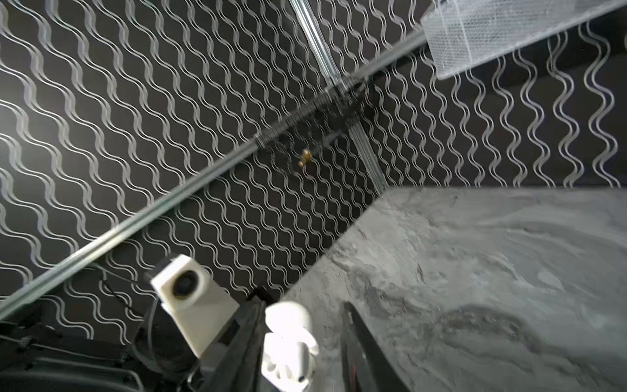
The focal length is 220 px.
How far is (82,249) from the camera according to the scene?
460 mm

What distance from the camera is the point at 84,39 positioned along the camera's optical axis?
0.466 metres

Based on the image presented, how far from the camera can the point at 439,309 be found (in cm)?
38.4

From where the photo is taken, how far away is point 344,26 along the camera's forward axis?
0.664 meters

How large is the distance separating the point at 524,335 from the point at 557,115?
0.400m

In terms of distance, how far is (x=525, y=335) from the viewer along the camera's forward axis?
0.299 metres

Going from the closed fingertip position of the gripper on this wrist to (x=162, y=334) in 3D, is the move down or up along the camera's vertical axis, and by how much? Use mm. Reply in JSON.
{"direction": "down", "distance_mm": 93}

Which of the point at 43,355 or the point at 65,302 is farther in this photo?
the point at 65,302

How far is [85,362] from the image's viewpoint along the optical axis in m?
0.240

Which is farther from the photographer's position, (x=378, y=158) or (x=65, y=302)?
(x=378, y=158)

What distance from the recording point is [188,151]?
57.0 cm

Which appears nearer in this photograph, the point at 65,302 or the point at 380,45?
the point at 65,302

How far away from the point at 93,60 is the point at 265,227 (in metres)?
0.540

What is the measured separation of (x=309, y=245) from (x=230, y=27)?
26.00 inches

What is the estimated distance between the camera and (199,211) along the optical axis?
584mm

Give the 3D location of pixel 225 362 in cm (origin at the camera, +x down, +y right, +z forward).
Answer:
(4.7, -2.2, 6.3)

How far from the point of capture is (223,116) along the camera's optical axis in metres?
0.611

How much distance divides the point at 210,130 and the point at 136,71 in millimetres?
195

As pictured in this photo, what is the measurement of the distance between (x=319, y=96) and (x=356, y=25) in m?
0.209

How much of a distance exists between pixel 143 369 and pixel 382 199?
2.393 ft

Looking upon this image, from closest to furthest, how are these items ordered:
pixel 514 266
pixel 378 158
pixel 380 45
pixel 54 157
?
pixel 514 266 → pixel 54 157 → pixel 380 45 → pixel 378 158

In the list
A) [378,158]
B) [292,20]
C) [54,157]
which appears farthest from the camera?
[378,158]

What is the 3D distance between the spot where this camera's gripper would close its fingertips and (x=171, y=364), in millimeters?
242

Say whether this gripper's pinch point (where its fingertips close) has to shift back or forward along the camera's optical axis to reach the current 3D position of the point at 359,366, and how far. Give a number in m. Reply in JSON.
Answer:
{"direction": "back", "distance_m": 0.027}

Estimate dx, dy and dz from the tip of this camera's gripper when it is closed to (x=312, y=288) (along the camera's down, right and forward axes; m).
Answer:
(0.202, 0.028, 0.504)

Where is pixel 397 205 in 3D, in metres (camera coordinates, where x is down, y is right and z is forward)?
(0.045, 0.307, 0.706)

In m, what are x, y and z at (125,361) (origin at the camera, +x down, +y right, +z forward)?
(0.186, -0.203, 0.252)
